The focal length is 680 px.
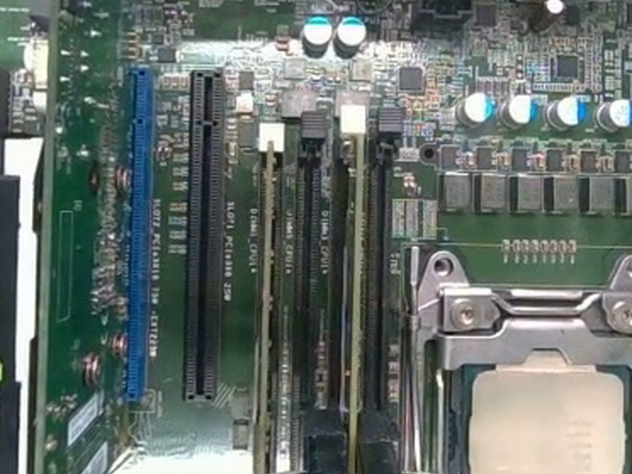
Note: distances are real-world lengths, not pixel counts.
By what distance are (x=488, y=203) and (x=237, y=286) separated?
0.242 ft

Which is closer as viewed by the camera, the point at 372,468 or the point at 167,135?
the point at 372,468

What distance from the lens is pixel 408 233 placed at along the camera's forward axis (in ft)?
0.634

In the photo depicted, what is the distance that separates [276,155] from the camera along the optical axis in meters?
0.184

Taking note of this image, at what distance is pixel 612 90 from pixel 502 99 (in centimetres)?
3.3

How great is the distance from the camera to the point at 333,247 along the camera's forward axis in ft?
0.624

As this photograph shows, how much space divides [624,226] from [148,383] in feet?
0.471

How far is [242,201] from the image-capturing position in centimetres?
19.1

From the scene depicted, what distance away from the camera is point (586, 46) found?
194mm

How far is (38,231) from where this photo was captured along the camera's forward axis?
122 millimetres

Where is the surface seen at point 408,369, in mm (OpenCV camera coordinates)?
(26, 37, 193)

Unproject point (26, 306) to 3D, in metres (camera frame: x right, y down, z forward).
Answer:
(-0.052, 0.012, 0.121)

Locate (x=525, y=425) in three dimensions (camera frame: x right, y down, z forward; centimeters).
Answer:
(5.8, 5.2, 19.1)

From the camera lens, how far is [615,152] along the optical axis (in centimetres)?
19.5

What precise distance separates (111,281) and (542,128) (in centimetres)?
12.6

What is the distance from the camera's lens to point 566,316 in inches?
7.58

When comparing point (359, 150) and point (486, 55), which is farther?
point (486, 55)

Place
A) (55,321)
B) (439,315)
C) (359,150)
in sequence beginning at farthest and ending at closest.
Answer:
1. (439,315)
2. (359,150)
3. (55,321)

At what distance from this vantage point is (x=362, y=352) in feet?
0.626

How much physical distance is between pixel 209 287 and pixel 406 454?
7.2cm

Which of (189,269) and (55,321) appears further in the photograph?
(189,269)

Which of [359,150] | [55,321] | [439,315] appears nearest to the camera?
[55,321]
